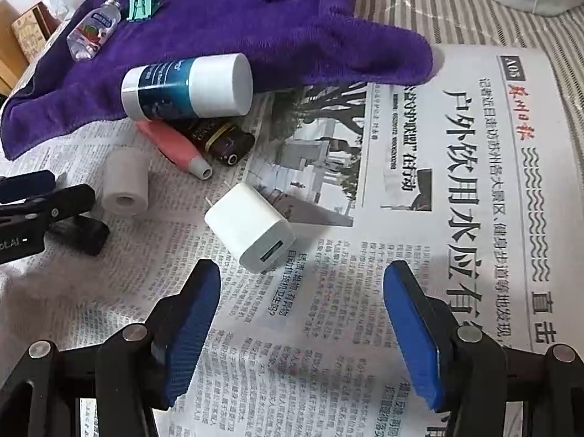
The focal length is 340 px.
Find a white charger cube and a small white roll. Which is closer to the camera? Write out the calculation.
White charger cube: at (251, 227), depth ≈ 13.7 cm
Small white roll: at (125, 183), depth ≈ 17.0 cm
Comparison: 13.7 < 17.0
Answer: white charger cube
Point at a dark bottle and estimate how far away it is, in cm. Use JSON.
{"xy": [220, 139], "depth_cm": 18.5}
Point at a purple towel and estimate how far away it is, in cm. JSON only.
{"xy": [217, 26], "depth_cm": 25.8}
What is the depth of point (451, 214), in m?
0.142
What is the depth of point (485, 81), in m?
0.165
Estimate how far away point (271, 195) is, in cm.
17.2
